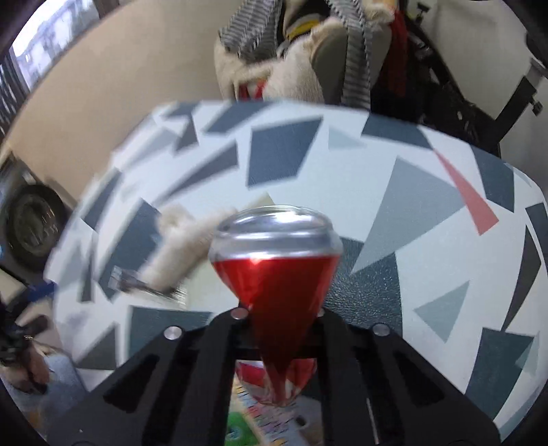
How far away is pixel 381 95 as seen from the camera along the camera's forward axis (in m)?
0.548

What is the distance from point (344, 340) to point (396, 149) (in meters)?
0.247

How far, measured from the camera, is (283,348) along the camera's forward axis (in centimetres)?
7.1

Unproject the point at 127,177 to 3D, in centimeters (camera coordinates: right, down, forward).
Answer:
(-27.8, -8.1, 32.5)

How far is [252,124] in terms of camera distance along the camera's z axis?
12.33 inches

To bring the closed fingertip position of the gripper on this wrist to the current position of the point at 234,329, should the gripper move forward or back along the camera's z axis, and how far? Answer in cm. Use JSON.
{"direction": "back", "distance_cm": 5.5}

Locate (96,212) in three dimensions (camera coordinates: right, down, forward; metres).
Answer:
(-0.342, -0.014, 0.298)

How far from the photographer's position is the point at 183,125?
372mm

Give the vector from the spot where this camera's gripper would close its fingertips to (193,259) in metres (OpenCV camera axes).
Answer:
(-0.080, 0.002, 0.064)

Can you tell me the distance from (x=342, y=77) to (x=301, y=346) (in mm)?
515

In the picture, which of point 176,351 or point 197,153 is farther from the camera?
point 197,153

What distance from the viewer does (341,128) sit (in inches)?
10.45

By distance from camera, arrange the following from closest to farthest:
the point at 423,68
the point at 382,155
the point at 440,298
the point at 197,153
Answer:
the point at 440,298
the point at 382,155
the point at 197,153
the point at 423,68

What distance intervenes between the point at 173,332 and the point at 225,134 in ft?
1.011

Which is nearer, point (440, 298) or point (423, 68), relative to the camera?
point (440, 298)

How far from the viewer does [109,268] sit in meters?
0.223

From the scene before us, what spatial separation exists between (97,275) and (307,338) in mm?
311

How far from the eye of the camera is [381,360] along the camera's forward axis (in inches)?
2.02

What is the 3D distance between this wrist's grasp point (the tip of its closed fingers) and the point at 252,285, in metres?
0.059

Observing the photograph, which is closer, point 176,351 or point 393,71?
point 176,351

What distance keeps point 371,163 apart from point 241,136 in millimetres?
190

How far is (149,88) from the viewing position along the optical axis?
2.277 ft

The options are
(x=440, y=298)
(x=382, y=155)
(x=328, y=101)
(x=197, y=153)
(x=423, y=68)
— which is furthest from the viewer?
(x=423, y=68)

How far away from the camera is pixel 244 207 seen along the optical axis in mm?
223

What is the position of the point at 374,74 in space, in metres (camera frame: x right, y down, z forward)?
(0.271, -0.392, 0.421)

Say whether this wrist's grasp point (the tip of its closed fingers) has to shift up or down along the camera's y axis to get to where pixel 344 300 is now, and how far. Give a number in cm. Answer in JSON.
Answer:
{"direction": "down", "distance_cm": 2.7}

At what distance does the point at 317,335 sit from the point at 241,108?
0.384 m
